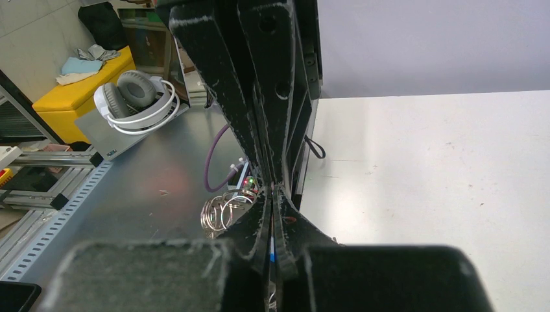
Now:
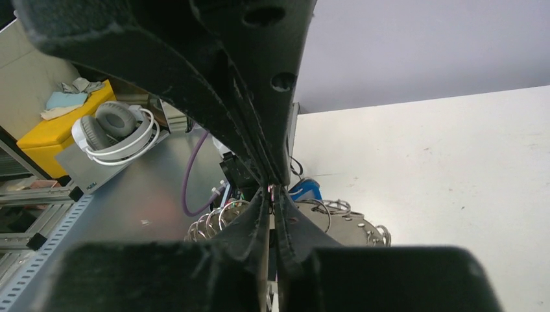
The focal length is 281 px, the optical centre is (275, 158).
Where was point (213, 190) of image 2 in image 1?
[232, 166]
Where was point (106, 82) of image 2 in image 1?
[123, 51]
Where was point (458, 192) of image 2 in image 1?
[478, 189]
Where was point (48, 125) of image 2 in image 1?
[64, 90]
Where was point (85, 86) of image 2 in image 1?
[100, 53]
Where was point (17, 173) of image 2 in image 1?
[31, 136]
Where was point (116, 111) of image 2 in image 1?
[137, 81]
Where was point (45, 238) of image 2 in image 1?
[66, 199]
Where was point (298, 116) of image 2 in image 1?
[319, 100]
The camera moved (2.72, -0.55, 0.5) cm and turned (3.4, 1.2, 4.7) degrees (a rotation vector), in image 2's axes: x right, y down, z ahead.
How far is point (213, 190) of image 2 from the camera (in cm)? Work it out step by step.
Match in image 1: (232, 166)
Lens distortion: small
With the camera's turn undone = (232, 166) rotated by (-3.4, -1.2, -4.7) degrees = (227, 187)
Shift in x = 227 - 213 = 14 px
Pixels from centre = 227 - 275 = -48 px
Depth = (focal length * move right - pixels from centre * move ahead) / shift = (281 * 2.72 - (-48) * 0.5) / 14 = (764.32 - (-24)) / 14 = 788.32 / 14 = 56.3 cm
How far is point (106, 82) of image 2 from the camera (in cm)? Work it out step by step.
Match in image 1: (123, 51)
Lens distortion: small
With the camera's turn undone = (123, 51) rotated by (-3.4, -1.2, -4.7) degrees = (111, 81)
Shift in x = 111 - 106 = 5 px, too small to triangulate
Depth by eye: about 251.0 cm
